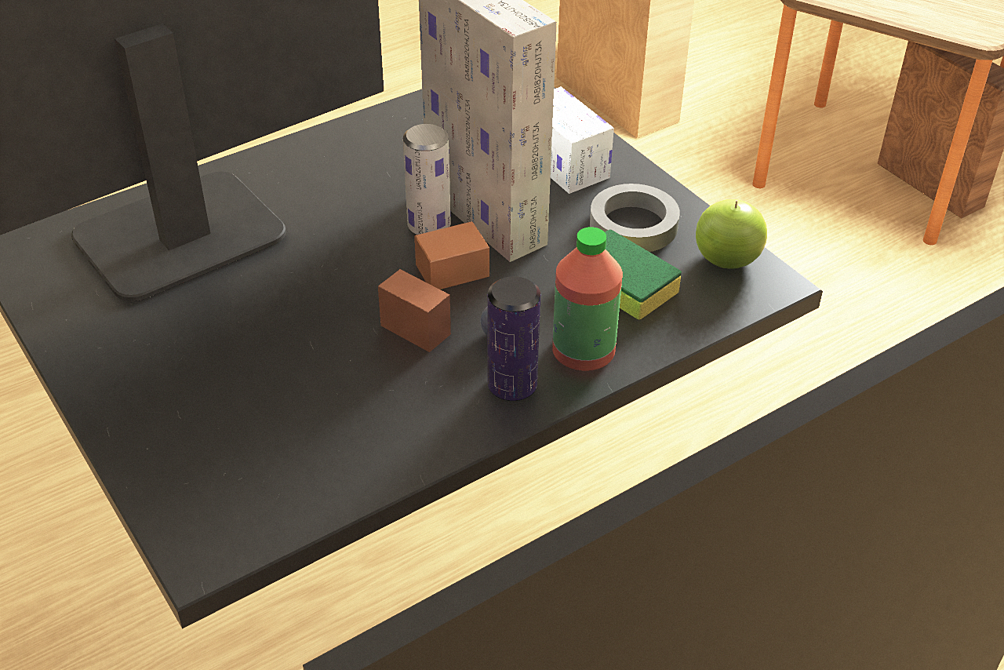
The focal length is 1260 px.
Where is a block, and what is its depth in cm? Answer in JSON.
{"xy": [414, 310], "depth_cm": 135.9}
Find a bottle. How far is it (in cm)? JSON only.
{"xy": [587, 304], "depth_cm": 130.2}
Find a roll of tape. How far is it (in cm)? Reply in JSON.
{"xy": [639, 200], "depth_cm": 157.7}
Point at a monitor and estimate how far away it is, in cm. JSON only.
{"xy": [163, 115], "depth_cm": 139.0}
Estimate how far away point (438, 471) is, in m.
1.259
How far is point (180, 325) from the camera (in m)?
1.415
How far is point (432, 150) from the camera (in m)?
1.447
